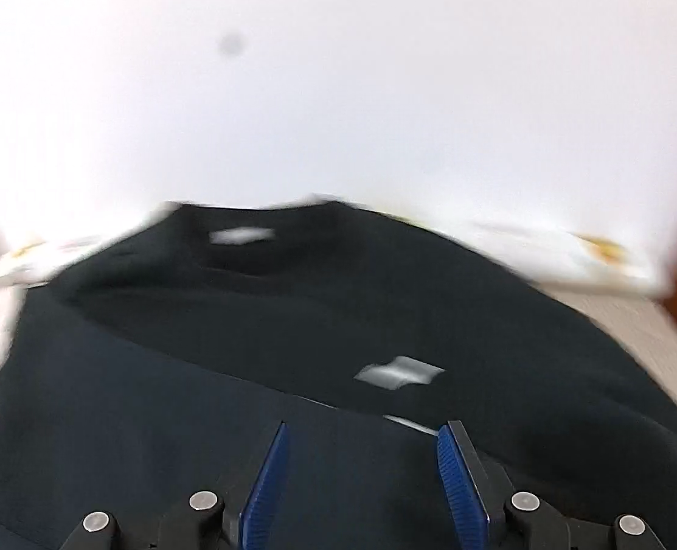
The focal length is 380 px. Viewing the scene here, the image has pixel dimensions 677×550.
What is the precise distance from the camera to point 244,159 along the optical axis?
357 mm

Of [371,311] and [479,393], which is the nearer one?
[479,393]

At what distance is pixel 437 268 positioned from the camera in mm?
323

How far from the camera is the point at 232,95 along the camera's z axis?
32.4cm

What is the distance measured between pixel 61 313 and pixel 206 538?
1.211 ft

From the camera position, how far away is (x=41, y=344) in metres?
0.28

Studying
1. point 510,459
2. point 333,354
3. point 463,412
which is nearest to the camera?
point 510,459

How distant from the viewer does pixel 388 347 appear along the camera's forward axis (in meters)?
0.29

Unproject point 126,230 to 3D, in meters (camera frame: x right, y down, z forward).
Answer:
(-0.249, -0.060, 0.397)

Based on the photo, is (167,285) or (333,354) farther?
(167,285)

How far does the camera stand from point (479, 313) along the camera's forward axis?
0.30m

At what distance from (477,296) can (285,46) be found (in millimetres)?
284

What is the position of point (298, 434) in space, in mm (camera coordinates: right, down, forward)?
(-25, 93, 209)

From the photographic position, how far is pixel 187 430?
0.23 metres

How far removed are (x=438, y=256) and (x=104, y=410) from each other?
0.30 m

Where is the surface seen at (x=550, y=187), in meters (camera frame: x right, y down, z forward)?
(0.220, -0.100, 0.349)

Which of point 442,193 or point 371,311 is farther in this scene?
point 442,193

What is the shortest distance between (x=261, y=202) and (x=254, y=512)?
339 mm

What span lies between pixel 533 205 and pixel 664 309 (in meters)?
0.30

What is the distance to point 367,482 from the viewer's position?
0.18 m

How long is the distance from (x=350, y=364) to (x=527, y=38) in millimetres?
339

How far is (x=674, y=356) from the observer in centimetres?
29.4

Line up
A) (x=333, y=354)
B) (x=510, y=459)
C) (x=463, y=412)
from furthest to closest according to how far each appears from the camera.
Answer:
(x=333, y=354) > (x=463, y=412) > (x=510, y=459)
